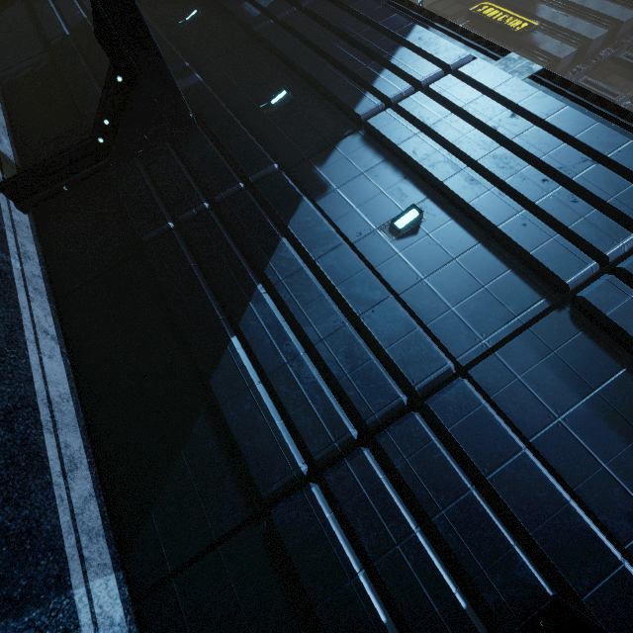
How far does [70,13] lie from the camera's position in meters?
12.9

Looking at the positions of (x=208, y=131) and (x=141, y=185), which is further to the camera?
(x=208, y=131)

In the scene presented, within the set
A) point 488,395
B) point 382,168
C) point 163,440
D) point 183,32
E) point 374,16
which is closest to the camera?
point 488,395

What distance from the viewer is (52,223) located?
809cm

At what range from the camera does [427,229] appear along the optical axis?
6430mm

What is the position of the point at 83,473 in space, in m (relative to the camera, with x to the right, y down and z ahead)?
(-3.74, 2.52, 5.09)

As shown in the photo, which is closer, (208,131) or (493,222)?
(493,222)

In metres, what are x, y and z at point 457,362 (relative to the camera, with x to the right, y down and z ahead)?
(2.37, 0.77, 5.32)

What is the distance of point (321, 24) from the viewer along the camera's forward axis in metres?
10.1

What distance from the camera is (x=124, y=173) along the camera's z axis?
26.8ft

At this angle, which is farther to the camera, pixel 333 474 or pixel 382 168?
pixel 382 168

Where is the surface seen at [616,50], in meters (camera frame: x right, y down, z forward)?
(22.13, -19.57, 23.33)

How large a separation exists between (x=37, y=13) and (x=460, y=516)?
74.2ft

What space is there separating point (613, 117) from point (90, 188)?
13.0 meters

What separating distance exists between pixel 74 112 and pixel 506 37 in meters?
30.2

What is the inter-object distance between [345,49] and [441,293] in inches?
318

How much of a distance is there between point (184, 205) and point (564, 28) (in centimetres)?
3252

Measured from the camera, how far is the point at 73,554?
420 cm

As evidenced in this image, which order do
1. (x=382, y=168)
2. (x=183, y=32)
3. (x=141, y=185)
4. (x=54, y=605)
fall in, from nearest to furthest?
1. (x=54, y=605)
2. (x=382, y=168)
3. (x=141, y=185)
4. (x=183, y=32)

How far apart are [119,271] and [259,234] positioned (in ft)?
10.9

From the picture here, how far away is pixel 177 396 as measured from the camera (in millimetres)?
5707

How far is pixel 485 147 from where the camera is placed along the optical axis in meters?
6.84

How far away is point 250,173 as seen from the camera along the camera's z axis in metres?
7.52
